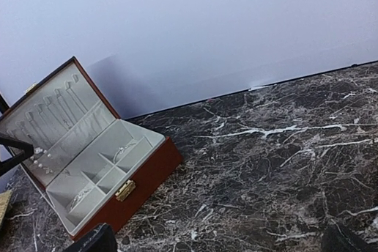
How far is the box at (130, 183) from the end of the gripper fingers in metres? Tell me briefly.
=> Distance is 0.301m.
